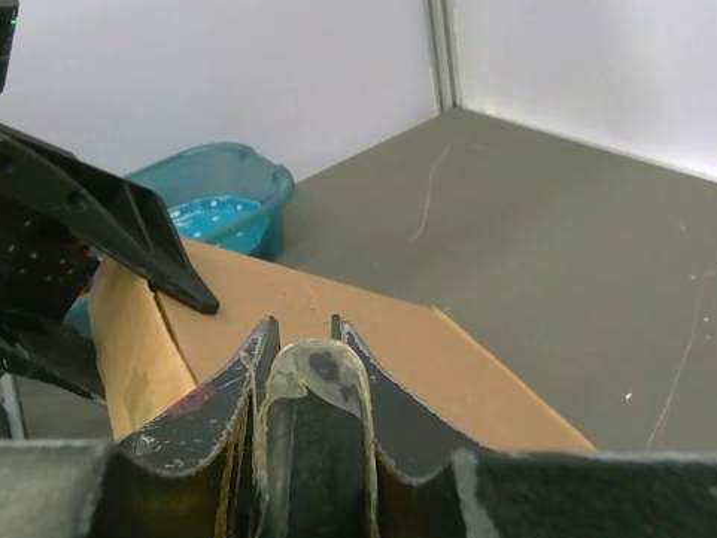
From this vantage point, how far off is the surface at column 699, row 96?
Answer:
From the lens, the surface at column 699, row 96 is about 642 millimeters away.
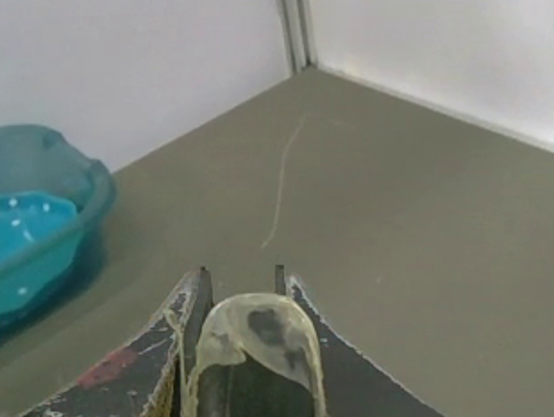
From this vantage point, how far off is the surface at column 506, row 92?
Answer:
From the lens, the surface at column 506, row 92 is about 740 millimeters away.
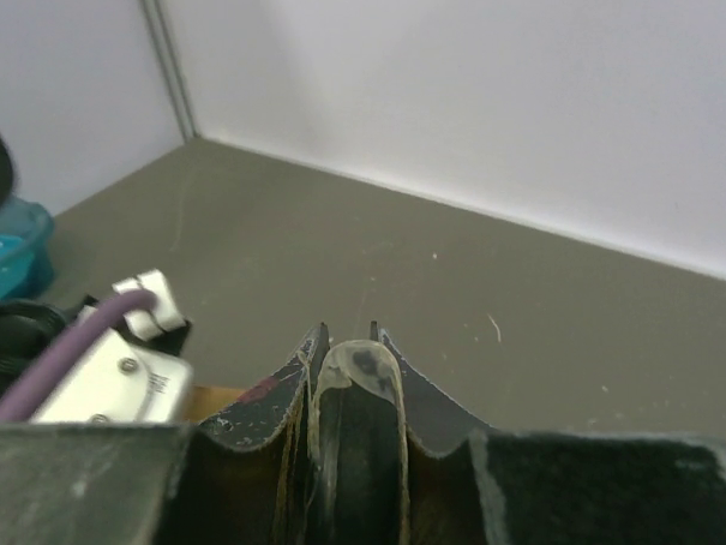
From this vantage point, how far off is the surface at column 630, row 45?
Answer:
From the lens, the surface at column 630, row 45 is about 499 millimeters away.
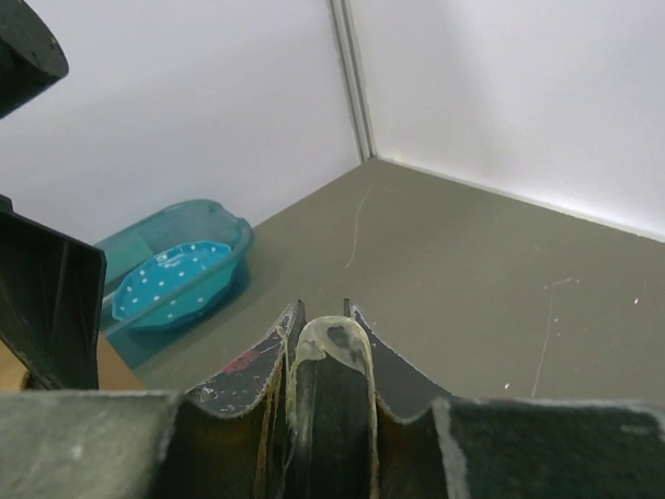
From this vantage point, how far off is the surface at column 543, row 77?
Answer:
From the lens, the surface at column 543, row 77 is about 585 millimeters away.
